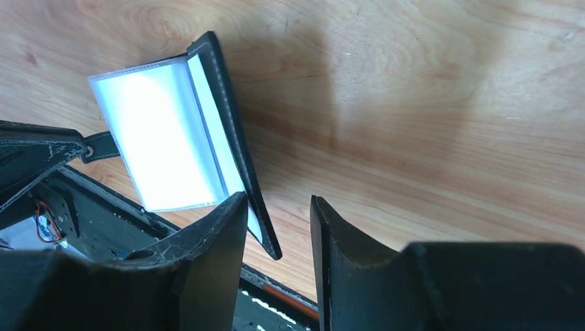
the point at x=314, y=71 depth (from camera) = 14.6 cm
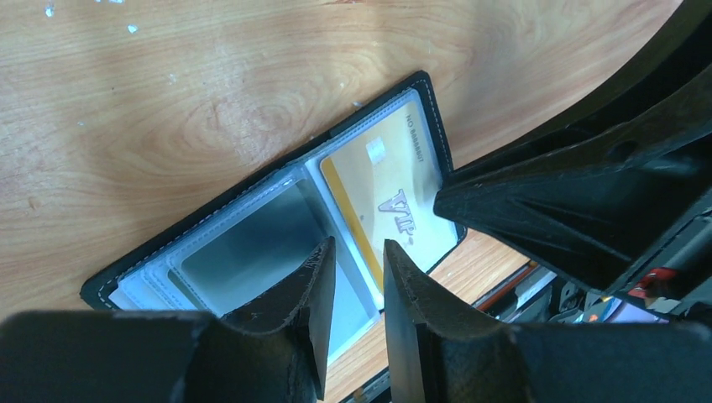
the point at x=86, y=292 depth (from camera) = 11.6 cm
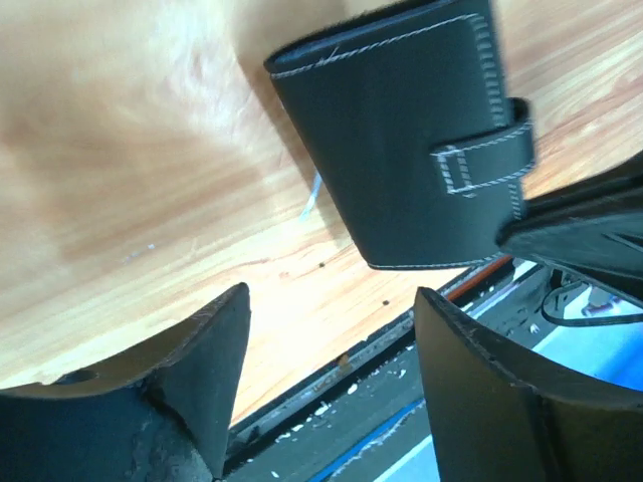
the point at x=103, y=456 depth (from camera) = 5.7 cm
